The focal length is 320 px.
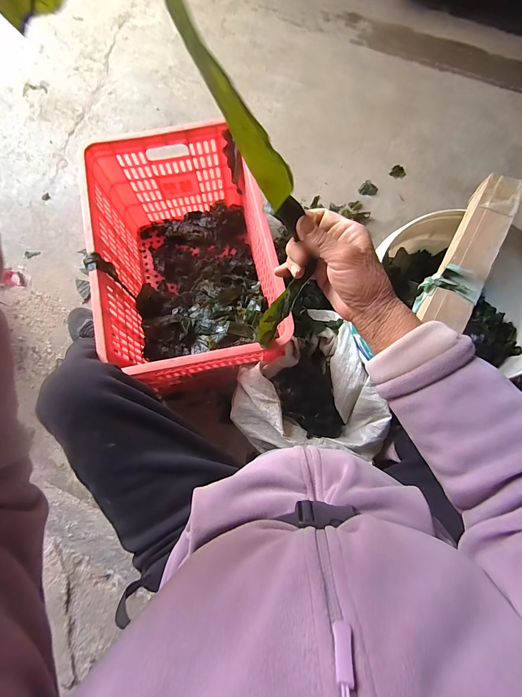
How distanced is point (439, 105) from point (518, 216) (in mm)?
456

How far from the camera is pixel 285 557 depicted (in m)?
0.210

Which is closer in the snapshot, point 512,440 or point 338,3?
point 512,440

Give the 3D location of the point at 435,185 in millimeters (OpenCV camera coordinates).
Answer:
(539, -503, 1000)

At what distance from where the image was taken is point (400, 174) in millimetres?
1018

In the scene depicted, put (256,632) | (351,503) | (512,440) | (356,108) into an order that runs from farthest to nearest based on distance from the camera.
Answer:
(356,108), (351,503), (512,440), (256,632)

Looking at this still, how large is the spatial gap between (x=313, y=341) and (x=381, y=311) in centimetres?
43.5

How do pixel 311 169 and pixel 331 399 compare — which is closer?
pixel 331 399

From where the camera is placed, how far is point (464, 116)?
1.073m

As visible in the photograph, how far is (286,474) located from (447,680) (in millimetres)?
217

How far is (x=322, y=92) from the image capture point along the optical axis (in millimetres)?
1100

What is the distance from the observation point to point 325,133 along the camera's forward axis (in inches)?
41.90

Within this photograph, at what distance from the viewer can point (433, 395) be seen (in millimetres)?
272

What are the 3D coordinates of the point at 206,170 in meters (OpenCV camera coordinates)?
(-0.135, -0.445, 0.812)

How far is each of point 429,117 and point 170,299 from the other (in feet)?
3.432

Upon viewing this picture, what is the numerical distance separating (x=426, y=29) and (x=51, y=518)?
1.819 meters

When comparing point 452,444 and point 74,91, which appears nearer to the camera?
point 452,444

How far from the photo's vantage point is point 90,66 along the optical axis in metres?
1.152

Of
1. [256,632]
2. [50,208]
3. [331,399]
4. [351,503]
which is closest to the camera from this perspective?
[256,632]

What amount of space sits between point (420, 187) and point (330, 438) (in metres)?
0.826

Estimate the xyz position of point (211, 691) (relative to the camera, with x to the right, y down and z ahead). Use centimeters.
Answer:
(-2.2, 15.1, 14.2)

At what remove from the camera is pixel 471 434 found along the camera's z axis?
0.840 feet

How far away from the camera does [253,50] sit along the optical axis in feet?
3.798
